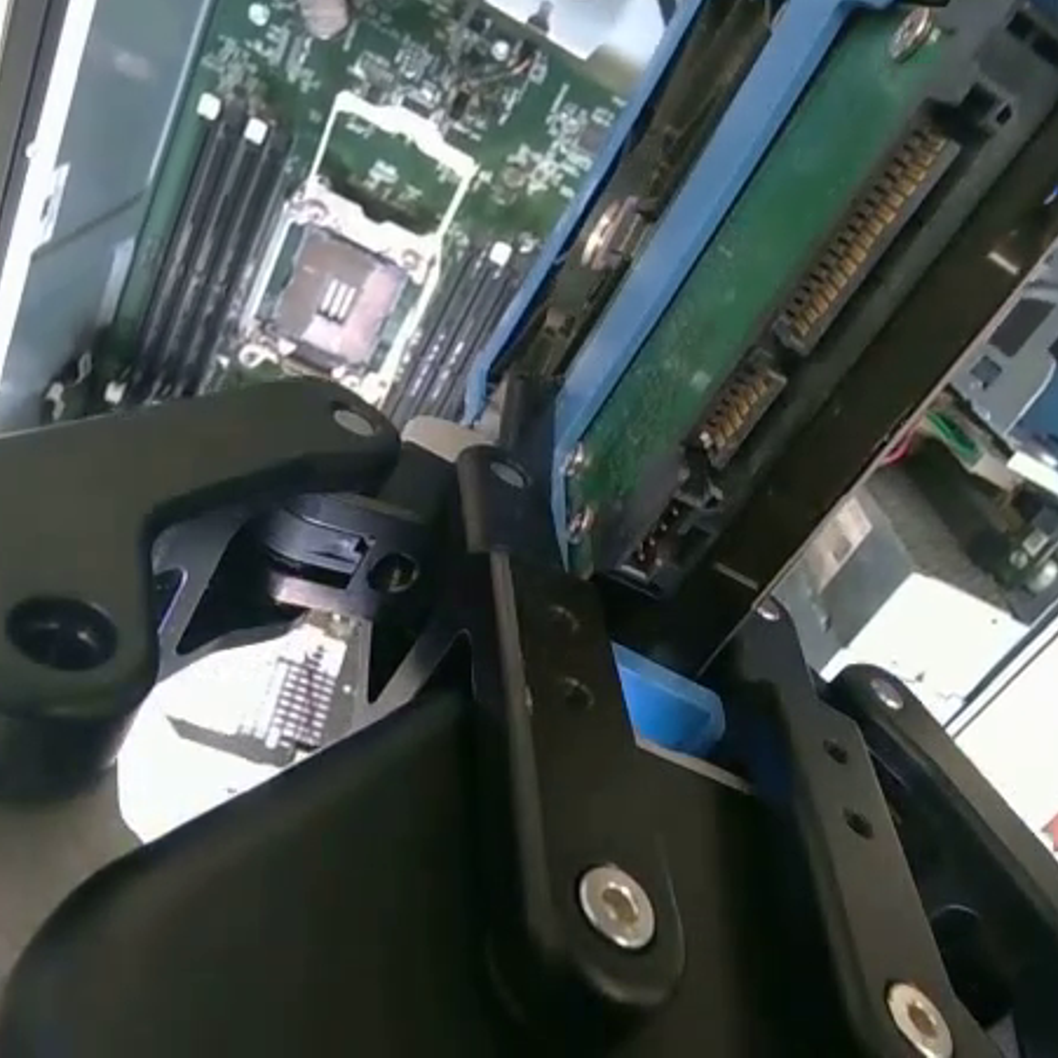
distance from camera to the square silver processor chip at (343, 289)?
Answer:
0.443 m.
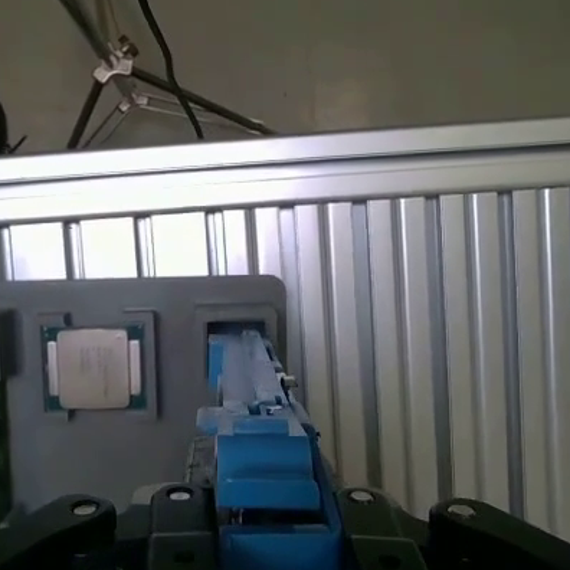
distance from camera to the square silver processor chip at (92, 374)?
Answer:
0.294 m.
